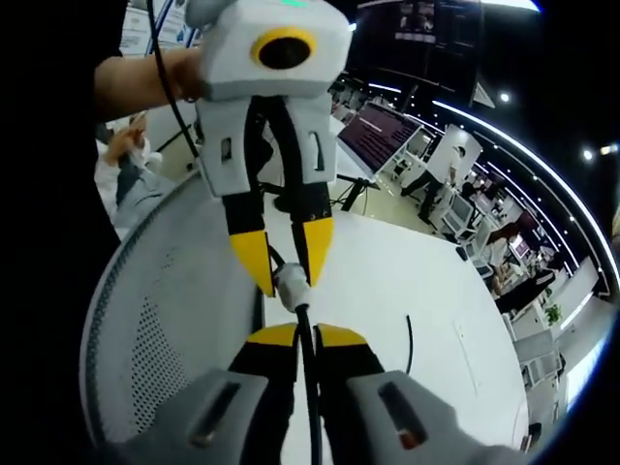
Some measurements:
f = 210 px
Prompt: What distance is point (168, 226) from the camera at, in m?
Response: Depth: 0.134 m.

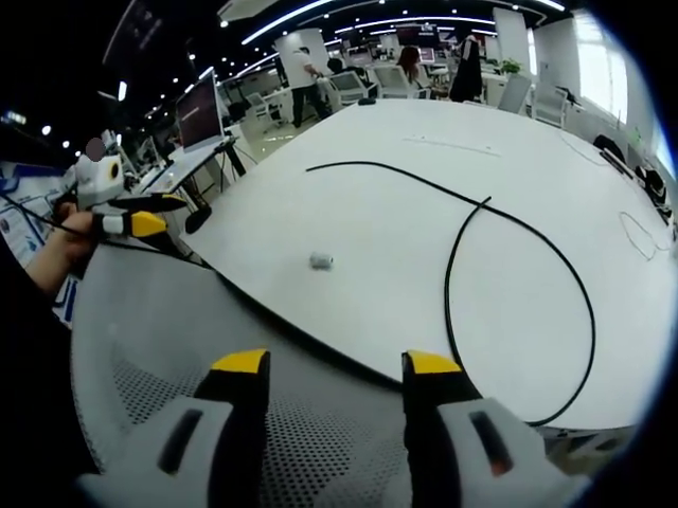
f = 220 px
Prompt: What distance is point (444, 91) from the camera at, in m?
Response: Depth: 1.960 m.

